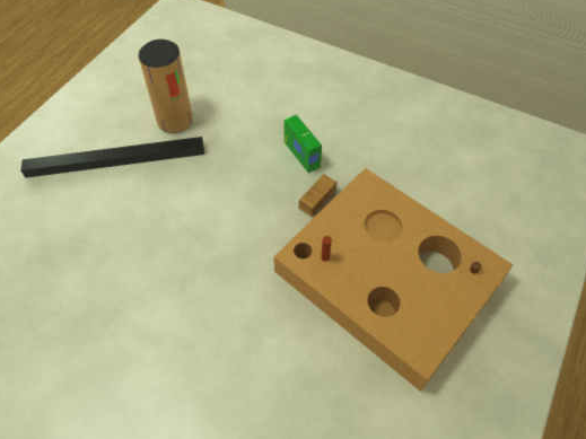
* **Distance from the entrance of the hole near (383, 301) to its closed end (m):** 0.033 metres
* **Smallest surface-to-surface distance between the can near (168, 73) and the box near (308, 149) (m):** 0.138 metres
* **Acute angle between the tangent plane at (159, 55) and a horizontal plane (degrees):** 1°
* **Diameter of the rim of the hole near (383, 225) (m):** 0.045 metres
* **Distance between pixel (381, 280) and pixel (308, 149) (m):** 0.195 metres
